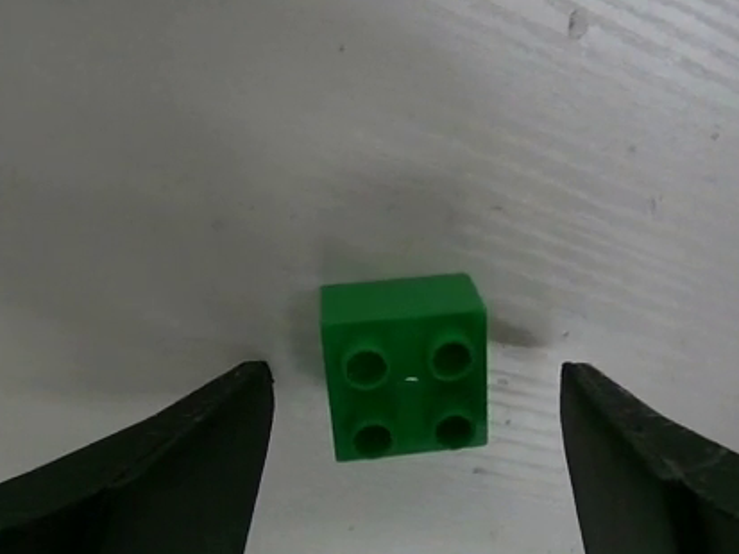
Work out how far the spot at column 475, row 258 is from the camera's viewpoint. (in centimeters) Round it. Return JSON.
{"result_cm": 15}
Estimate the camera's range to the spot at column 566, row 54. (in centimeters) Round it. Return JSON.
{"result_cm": 13}
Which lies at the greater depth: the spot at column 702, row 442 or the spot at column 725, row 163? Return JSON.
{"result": "spot at column 725, row 163"}
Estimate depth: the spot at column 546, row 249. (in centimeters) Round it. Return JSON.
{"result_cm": 15}
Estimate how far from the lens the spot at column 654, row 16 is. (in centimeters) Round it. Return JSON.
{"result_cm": 13}
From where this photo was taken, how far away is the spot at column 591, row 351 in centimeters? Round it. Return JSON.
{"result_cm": 16}
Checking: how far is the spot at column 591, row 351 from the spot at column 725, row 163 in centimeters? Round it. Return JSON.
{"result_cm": 5}
